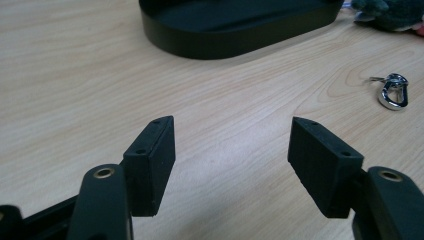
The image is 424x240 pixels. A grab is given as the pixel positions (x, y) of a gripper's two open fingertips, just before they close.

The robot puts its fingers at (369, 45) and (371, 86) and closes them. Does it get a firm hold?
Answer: No

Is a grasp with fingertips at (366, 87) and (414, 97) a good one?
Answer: Yes

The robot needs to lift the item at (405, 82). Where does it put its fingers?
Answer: [[385, 74], [398, 115]]

